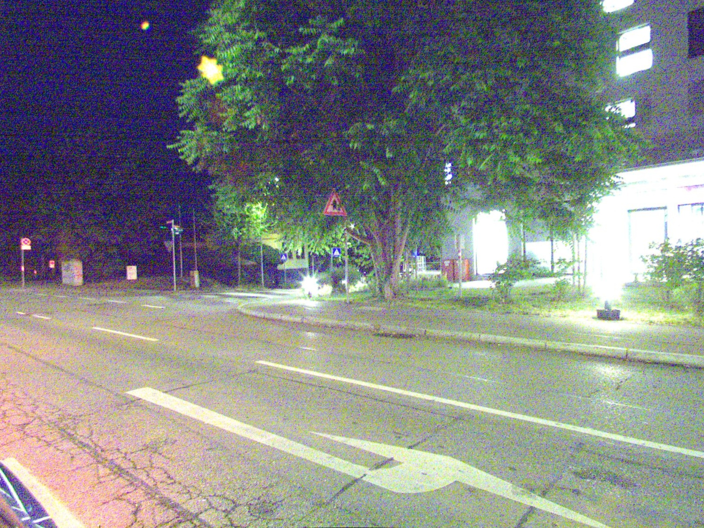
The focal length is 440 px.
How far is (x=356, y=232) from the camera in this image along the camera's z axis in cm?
1503

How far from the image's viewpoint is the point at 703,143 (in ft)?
54.8

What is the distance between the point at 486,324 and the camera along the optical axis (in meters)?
8.61

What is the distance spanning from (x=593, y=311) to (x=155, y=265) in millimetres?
43111

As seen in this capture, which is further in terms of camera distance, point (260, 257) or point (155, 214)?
point (260, 257)

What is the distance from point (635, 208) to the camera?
60.8 ft

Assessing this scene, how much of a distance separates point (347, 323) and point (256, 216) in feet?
81.2

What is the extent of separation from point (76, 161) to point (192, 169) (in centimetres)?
2317

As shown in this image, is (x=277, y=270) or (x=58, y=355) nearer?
(x=58, y=355)

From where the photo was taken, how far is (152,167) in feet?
102

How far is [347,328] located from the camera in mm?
9518

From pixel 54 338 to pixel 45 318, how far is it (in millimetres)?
4354

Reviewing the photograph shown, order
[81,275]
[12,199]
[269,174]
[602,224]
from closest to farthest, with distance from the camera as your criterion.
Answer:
[602,224] < [269,174] < [81,275] < [12,199]

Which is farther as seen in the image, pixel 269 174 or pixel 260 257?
pixel 260 257

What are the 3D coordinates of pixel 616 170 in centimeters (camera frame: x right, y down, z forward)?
(675, -231, 1114)

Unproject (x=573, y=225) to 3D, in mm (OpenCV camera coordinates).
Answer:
(5178, -862, 10199)

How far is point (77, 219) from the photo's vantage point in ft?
92.0

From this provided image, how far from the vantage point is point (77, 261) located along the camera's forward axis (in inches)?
1158

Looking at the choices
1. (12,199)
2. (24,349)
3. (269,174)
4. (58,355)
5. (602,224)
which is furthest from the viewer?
(12,199)

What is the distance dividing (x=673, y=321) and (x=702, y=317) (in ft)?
2.62

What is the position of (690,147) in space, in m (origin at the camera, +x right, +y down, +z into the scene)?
(13.18, -4.42, 17.00)

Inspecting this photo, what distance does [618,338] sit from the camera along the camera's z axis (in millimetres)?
6857

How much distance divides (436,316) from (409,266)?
7564mm
